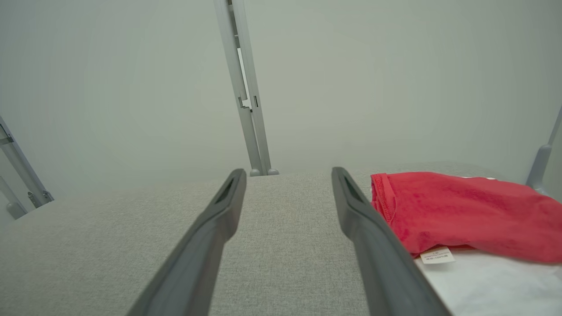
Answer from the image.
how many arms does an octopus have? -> An octopus has eight arms.
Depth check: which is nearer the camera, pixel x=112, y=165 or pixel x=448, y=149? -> Pretty sure it's pixel x=448, y=149.
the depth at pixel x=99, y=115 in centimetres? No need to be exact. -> Maybe 78 cm.
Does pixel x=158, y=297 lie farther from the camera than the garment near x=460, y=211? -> no
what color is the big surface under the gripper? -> Speckled grey
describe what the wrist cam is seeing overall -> A gripper with two grey fingers is over a speckled grey surface, with a folded red cloth item on something white off to the right. Behind it is a plain pale wall or backdrop with grey metal posts or stand legs in front of it.
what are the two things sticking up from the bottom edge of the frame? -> Those are the gripper's two fingers.
